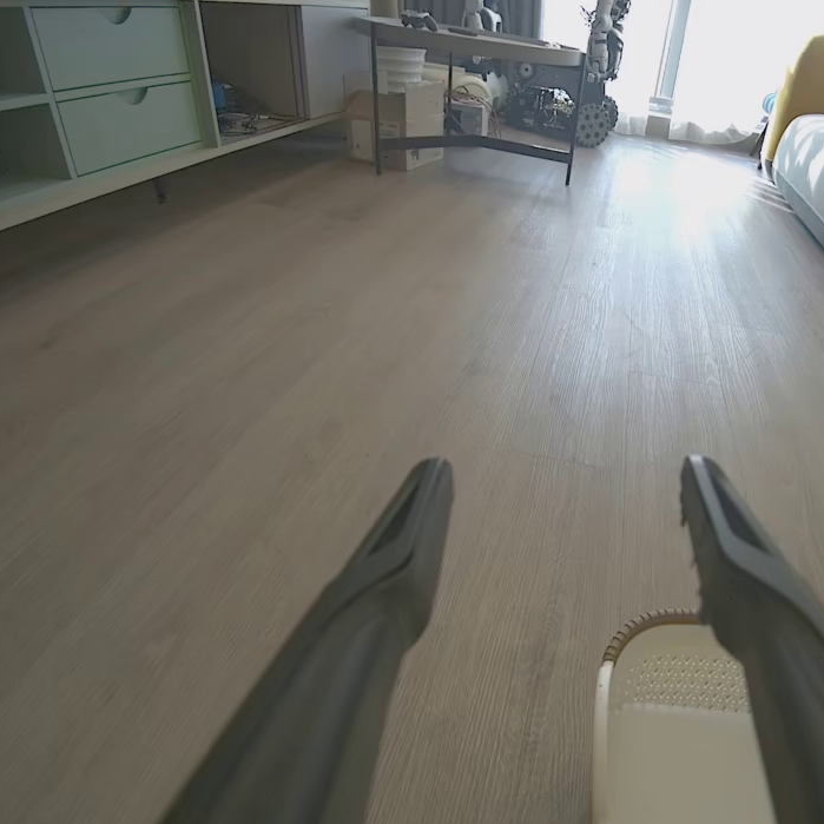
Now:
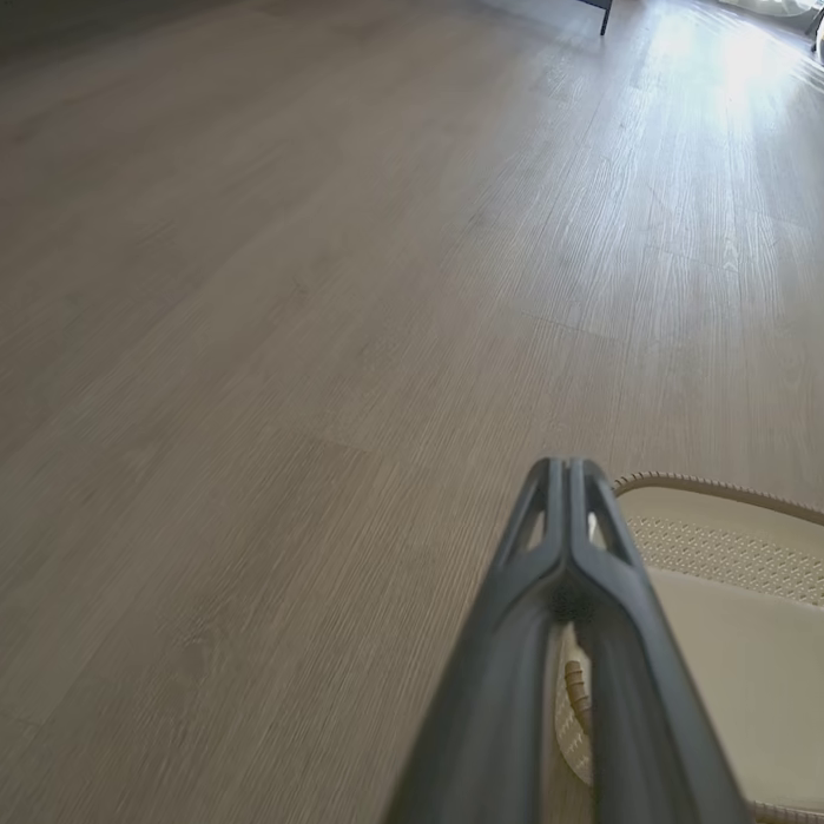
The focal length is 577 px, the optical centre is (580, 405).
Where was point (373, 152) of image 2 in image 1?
[368, 318]
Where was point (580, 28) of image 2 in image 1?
[547, 181]
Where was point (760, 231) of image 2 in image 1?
[737, 342]
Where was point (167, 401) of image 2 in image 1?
[183, 587]
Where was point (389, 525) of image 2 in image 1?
[406, 692]
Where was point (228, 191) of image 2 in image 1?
[235, 372]
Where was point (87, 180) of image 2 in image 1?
[104, 377]
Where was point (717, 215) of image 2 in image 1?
[693, 332]
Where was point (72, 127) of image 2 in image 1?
[89, 329]
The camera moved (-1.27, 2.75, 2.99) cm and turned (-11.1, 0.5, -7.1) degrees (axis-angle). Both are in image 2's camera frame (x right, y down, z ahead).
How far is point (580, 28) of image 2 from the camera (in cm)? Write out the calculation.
Same point in image 1: (547, 181)
Lens distortion: small
Corrected for the turn = (547, 181) rotated by (11.1, -0.5, 7.1) degrees = (577, 37)
Parallax in y = 37 - 28 = 9 px, too small to triangulate
Estimated depth ≈ 211.4 cm
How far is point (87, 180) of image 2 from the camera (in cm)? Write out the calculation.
Same point in image 1: (104, 377)
Lens distortion: too large to triangulate
Estimated depth ≈ 85.3 cm
